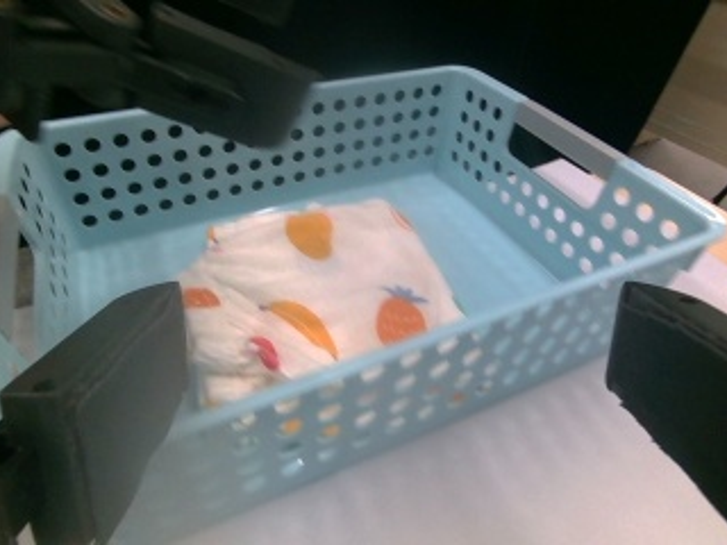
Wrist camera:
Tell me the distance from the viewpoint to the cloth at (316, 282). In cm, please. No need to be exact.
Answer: 27 centimetres
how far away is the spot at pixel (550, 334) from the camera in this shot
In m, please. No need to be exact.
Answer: 0.21 metres
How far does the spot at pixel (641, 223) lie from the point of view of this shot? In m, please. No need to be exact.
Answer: 0.25 metres
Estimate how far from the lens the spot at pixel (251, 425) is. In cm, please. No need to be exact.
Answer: 15 centimetres
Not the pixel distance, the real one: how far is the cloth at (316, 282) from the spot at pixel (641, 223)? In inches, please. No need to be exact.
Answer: 7 inches
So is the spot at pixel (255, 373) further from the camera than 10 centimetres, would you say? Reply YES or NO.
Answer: YES
